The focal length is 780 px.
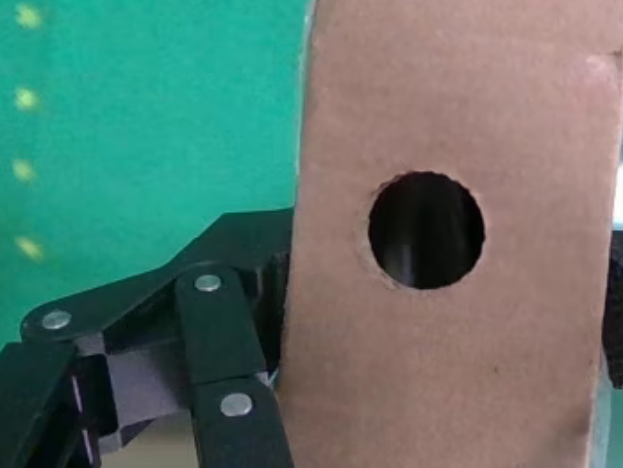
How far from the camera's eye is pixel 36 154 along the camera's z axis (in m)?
0.55

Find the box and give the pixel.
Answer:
(473, 50)

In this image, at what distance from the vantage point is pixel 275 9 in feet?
2.02

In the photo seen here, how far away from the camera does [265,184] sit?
23.85 inches

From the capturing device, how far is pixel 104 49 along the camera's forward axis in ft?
1.87

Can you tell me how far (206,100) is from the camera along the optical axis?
59.5 cm

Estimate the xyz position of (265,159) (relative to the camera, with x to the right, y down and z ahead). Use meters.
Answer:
(-0.035, -0.058, 0.609)

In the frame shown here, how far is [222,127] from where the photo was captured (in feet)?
1.96

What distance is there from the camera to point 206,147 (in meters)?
0.59

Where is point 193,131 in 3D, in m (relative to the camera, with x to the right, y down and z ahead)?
(-0.087, -0.078, 0.591)

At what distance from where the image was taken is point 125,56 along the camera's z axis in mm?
575
